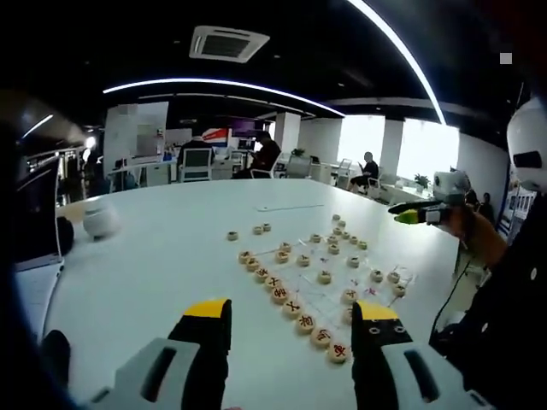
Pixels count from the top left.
Estimate how far pixel <249, 213> lies from pixel <224, 226> in the physical scene. I need it in cm.
roughly 12.0 centimetres

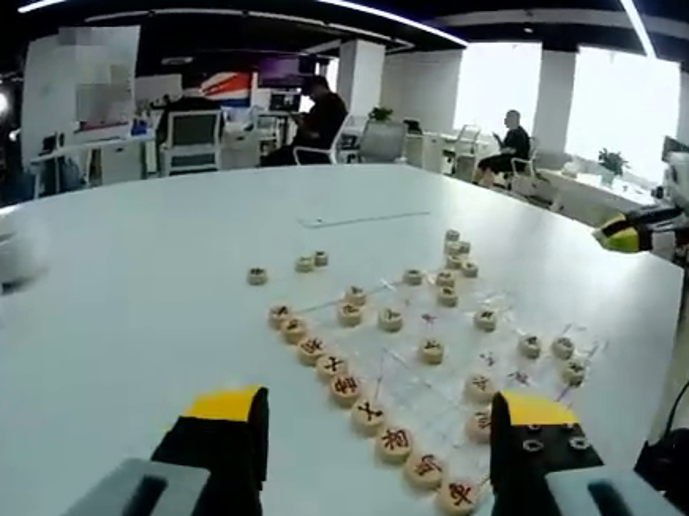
Estimate how far pixel <478, 14> lies from pixel <621, 111> in the physical scene. I need it in cm.
roughly 233.4 centimetres

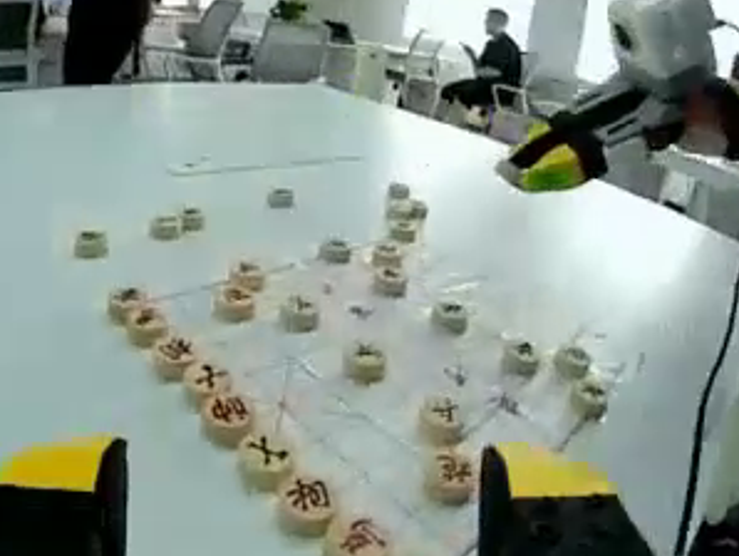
Estimate how far pixel <187, 249> lies from pixel <316, 430> in the physical scene. I need it in cm.
roughly 20.9 centimetres

